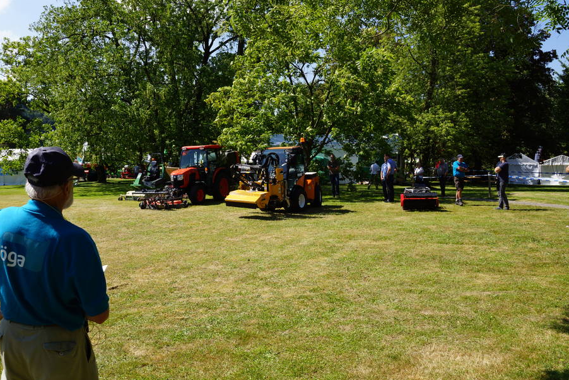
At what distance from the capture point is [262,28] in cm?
886

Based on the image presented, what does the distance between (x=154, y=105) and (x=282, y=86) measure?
28.1 ft

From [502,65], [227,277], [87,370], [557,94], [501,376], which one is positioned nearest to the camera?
[87,370]

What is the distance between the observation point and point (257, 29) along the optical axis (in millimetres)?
8969

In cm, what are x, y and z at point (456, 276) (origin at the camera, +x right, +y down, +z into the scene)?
(258, 129, 683)

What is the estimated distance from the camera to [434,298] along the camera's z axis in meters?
5.82

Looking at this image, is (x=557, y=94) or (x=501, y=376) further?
(x=557, y=94)

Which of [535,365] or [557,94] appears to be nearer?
[535,365]

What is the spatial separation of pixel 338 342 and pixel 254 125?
1542 centimetres

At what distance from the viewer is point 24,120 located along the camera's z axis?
33.9 m

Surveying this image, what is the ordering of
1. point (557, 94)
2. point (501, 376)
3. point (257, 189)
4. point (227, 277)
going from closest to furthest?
point (501, 376) < point (227, 277) < point (257, 189) < point (557, 94)

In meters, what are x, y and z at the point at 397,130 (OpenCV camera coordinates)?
(6.82, -3.56, 27.32)

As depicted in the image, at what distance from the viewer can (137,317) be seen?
5183 mm

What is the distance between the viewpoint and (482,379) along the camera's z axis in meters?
3.81

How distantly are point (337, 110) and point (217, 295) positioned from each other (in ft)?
47.2

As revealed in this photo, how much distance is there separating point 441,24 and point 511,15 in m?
3.32

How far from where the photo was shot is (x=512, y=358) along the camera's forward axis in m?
4.16

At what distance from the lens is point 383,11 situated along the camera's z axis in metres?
8.36

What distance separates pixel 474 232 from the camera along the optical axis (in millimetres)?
10327

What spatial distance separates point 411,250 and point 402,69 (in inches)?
896

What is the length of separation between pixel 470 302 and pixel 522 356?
149 cm

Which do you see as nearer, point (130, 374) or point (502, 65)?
point (130, 374)

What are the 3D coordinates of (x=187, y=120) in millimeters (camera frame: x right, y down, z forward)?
(-5559, -3934, 25361)
